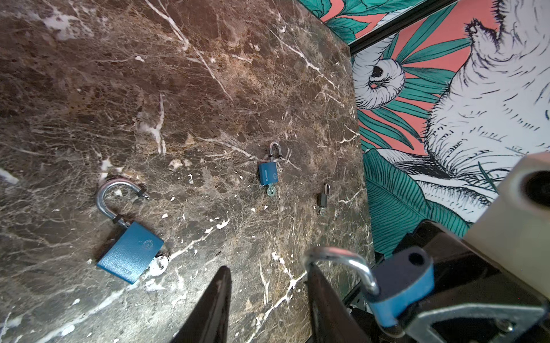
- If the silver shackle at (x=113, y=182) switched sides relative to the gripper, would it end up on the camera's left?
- no
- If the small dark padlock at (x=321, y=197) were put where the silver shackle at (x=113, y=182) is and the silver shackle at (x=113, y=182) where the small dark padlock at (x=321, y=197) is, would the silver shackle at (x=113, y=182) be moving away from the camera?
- yes
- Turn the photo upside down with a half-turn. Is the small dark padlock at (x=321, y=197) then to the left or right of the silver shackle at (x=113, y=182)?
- left
